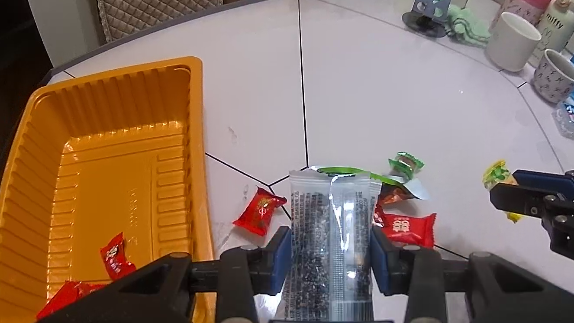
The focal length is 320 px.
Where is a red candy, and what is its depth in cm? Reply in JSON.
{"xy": [256, 216], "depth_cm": 26.3}
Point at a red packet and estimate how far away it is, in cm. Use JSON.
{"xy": [405, 229], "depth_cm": 26.4}
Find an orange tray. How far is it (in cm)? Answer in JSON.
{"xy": [107, 155], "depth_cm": 28.9}
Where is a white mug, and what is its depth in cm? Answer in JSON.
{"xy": [514, 38], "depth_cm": 45.3}
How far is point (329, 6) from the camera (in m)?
0.540
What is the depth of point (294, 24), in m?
0.486
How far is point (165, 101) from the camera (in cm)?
31.2
